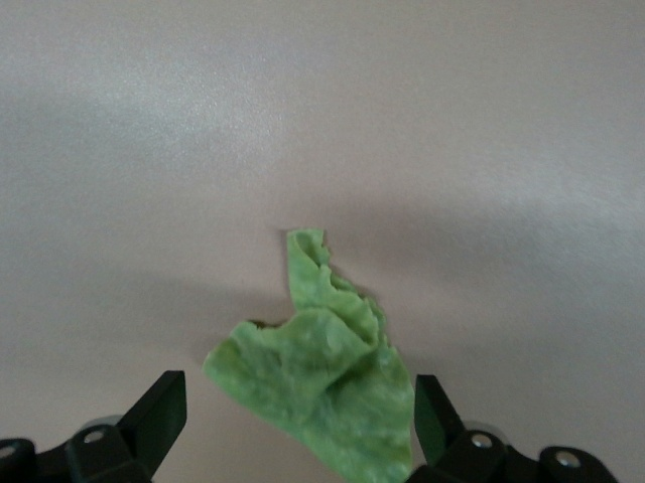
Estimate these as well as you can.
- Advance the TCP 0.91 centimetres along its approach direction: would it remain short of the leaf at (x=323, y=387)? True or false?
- True.
